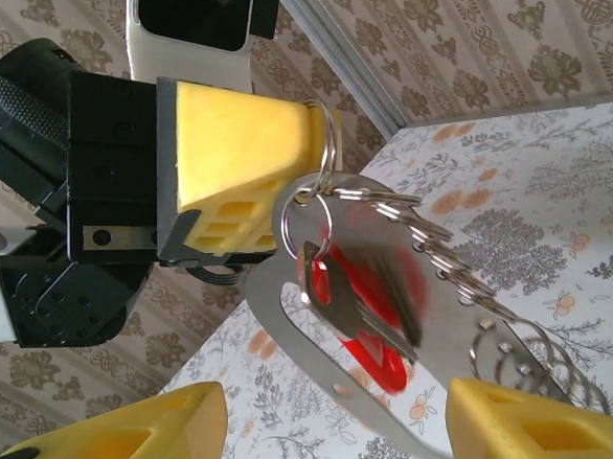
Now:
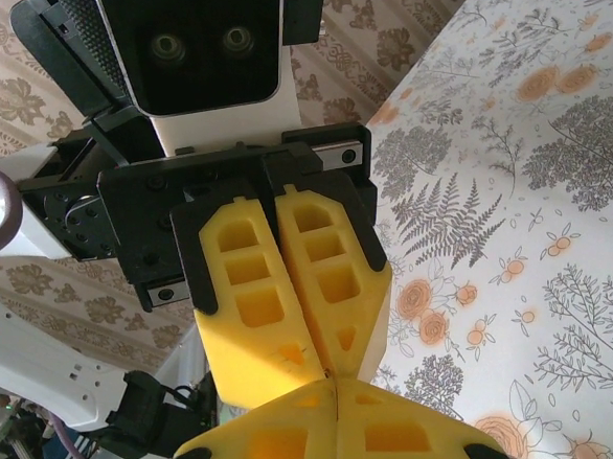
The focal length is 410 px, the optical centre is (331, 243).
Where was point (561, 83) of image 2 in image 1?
[465, 201]
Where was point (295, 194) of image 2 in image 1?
moved
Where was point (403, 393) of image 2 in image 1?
out of view
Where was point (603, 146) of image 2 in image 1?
[504, 243]
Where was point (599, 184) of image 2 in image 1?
[506, 270]
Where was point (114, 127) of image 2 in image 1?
moved
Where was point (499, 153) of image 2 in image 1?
hidden
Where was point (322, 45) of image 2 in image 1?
hidden
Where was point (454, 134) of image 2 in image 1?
hidden
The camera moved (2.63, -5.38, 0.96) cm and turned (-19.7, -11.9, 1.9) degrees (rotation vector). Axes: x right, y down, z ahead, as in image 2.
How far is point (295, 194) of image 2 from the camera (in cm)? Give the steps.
In image 1: it moved, so can't triangulate
Estimated depth ~ 12.7 cm
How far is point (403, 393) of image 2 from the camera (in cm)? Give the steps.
In image 1: out of view, so can't triangulate
Estimated depth ~ 33.2 cm
